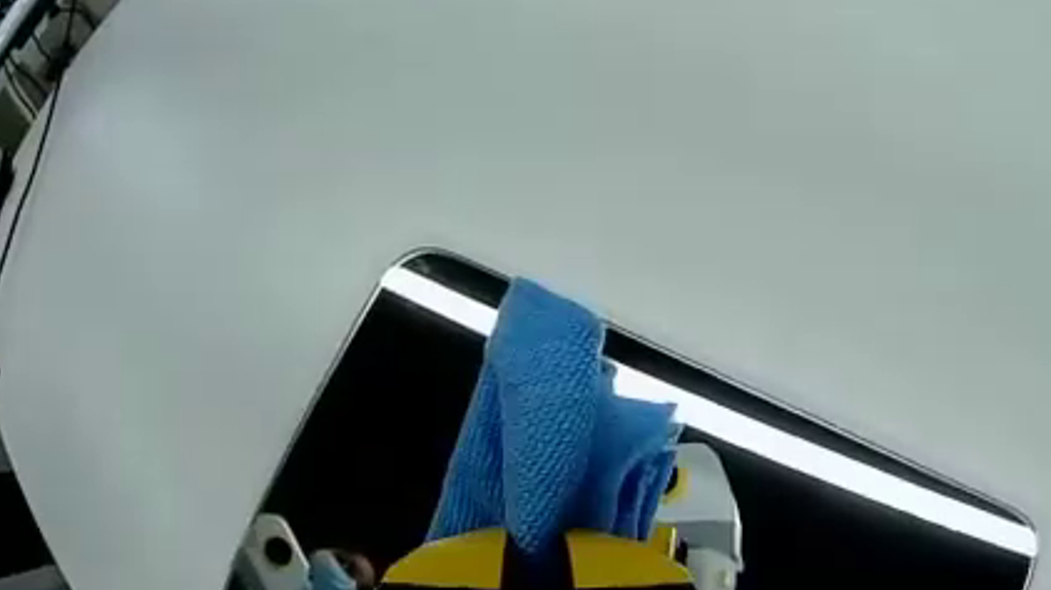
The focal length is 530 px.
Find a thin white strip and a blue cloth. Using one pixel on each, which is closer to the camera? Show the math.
Thin white strip: pixel (753, 436), depth ≈ 12.3 cm
Blue cloth: pixel (559, 456), depth ≈ 9.8 cm
Depths: 9.8 < 12.3
Answer: blue cloth
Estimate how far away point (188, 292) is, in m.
0.204
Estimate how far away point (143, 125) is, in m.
0.276
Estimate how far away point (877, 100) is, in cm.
15.1
